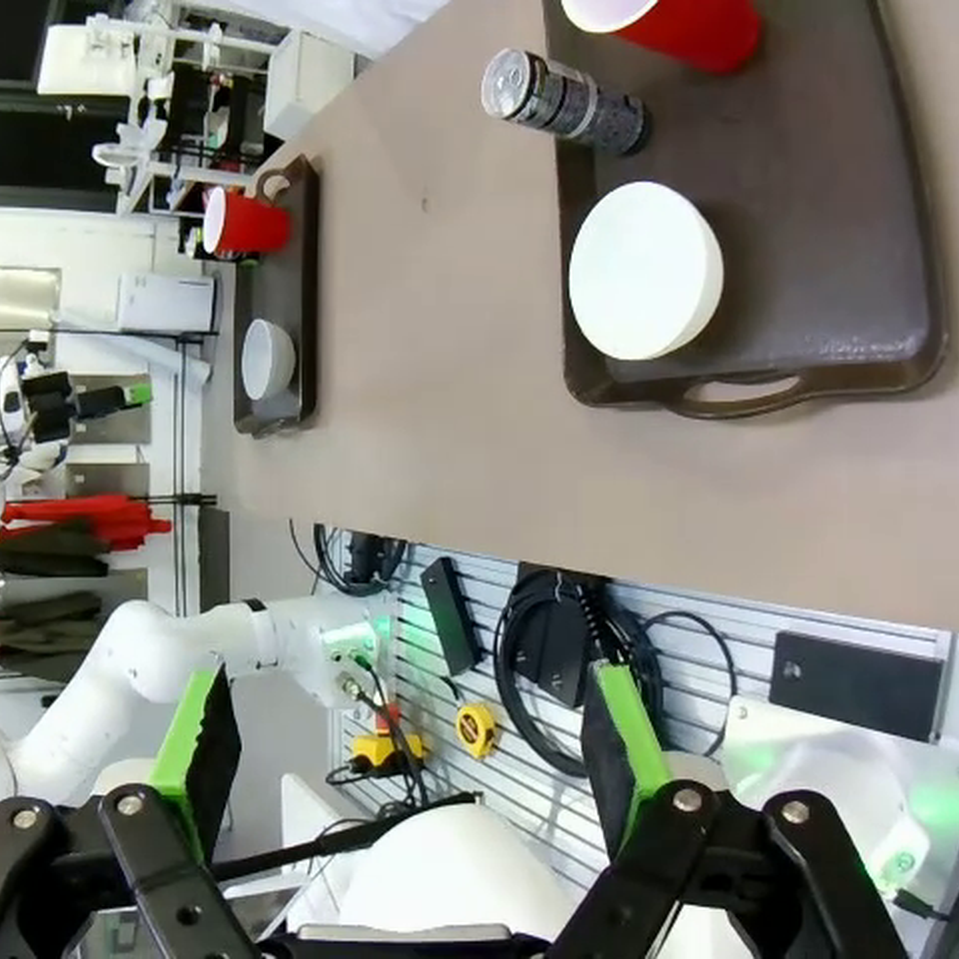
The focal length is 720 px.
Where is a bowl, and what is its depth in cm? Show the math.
Position in the image: (266, 364)
Endpoints: (267, 320), (267, 398)
Size in pixels = 398 - 320 = 78 px
Real size ≈ 11.2 cm
Depth = focal length × real size / size in pixels = 720 × 11.2 / 78 = 103.4 cm
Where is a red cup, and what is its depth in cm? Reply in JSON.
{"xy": [240, 224], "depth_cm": 97.8}
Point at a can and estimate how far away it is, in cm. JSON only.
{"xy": [534, 90], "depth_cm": 41.1}
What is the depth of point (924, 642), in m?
0.420
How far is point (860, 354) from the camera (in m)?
0.342
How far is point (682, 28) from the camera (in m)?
0.338
